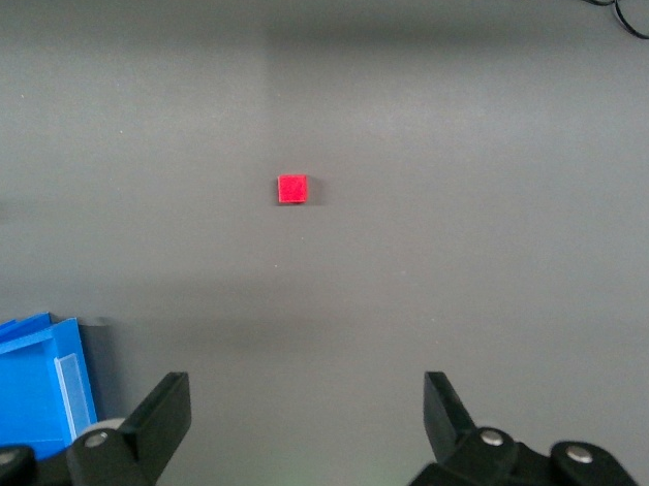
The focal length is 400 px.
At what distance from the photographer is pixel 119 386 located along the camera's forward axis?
2.111 ft

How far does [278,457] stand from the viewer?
2.163 ft

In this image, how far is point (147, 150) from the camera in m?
0.57

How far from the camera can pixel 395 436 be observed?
0.64m

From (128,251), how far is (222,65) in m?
0.31

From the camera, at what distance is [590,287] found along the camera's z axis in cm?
58.5

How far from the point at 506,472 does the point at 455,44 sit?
562 mm

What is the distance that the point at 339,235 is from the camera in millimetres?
587

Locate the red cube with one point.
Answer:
[292, 189]

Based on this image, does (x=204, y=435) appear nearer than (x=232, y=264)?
No

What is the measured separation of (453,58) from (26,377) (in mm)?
774

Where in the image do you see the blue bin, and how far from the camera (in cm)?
(32,394), 60.5 cm

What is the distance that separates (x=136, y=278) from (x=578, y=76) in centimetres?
69.3

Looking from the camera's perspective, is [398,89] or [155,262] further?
[155,262]

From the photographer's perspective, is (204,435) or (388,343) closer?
(388,343)

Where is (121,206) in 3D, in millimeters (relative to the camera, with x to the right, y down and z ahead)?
(-301, -54, 591)

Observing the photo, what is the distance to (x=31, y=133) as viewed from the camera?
0.58 m

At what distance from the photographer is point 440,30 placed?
0.53m

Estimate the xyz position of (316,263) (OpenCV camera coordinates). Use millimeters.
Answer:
(-11, 31, 596)
